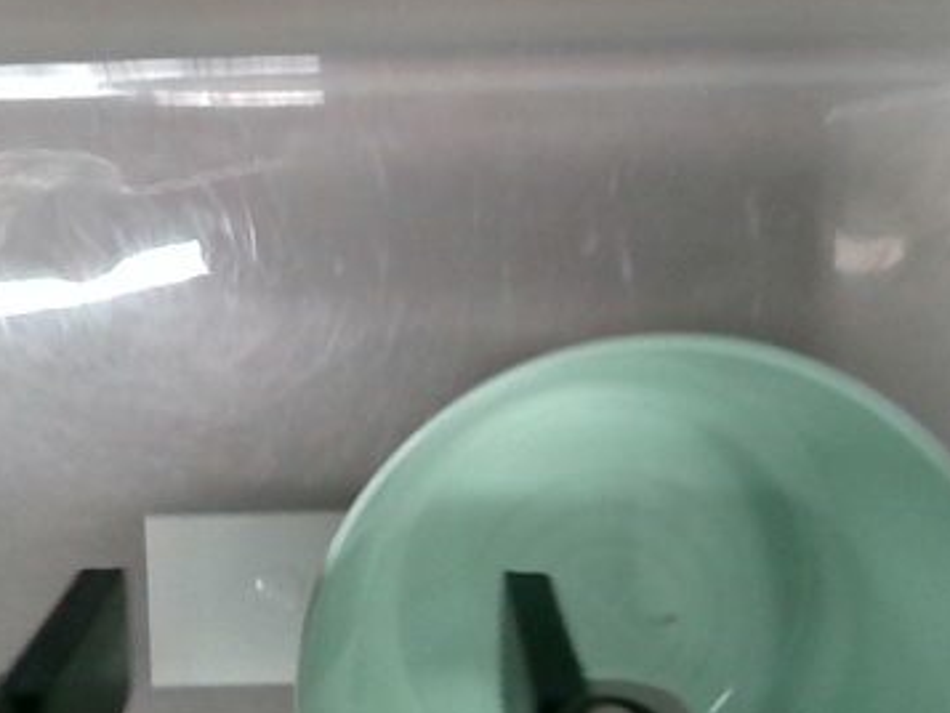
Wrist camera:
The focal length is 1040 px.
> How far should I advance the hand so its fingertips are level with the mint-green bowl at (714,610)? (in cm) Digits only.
4.5
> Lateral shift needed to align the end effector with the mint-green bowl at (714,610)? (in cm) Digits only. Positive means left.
-7.9
